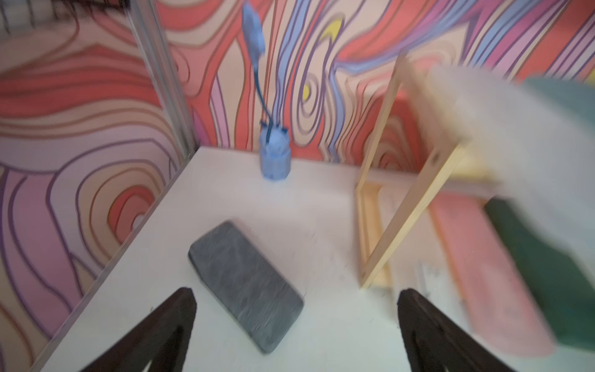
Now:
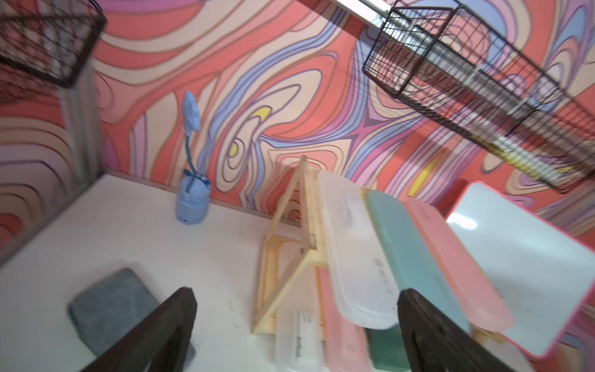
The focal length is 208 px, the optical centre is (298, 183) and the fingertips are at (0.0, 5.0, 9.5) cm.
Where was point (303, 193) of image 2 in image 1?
[416, 90]
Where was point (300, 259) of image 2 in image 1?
[434, 171]
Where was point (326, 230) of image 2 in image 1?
[469, 123]
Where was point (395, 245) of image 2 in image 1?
out of view
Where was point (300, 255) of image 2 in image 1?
[432, 167]
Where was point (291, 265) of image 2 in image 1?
[413, 192]
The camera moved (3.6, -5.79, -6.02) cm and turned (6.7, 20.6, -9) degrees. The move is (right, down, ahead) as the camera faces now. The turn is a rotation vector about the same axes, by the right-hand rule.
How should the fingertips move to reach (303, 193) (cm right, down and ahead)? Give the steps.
Same point in image 1: (416, 90)
Lens distortion: small, but non-square pixels can throw off triangulation
Depth ≈ 29.3 cm
Right of the camera = (x − centre x) × depth ÷ focal length = (303 − 298) × 29.3 ÷ 208 = 0.7 cm
Down from the camera = (y − centre y) × depth ÷ focal length = (193 − 183) × 29.3 ÷ 208 = 1.4 cm
Offset = (right, down, depth) − fingertips = (0.7, 1.4, 29.3) − (0.0, 5.0, 9.5) = (0.7, -3.6, 19.8) cm
Between the fingers? no
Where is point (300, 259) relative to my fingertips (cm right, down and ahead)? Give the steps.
Same point in image 1: (434, 171)
Lens distortion: small, but non-square pixels can throw off triangulation
Depth ≈ 23.6 cm
Right of the camera ≈ 0.2 cm
Down from the camera ≈ 8.1 cm
Offset = (right, down, depth) − fingertips = (0.2, 8.1, 23.6) − (0.0, 5.0, 9.5) = (0.2, 3.1, 14.1) cm
Between the fingers? no
